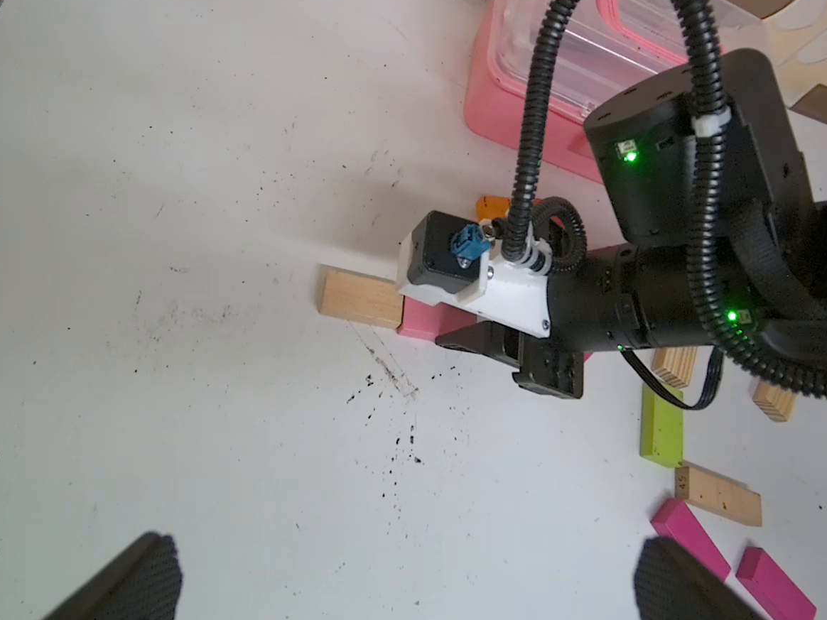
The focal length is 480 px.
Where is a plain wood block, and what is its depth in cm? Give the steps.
Pixel: (357, 298)
Edge pixels: (323, 290), (403, 308)
Apparent size = √((403 - 323)² + (308 - 290)²) = 82 px
True size ≈ 5.9 cm
Distance = focal length · true size / apparent size = 480 · 5.9 / 82 = 34.5 cm
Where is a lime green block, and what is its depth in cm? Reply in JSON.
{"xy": [665, 452], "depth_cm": 38.3}
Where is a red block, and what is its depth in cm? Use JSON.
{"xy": [760, 573], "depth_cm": 36.8}
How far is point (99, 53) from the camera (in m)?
0.36
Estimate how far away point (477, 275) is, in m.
0.25
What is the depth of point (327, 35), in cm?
44.2
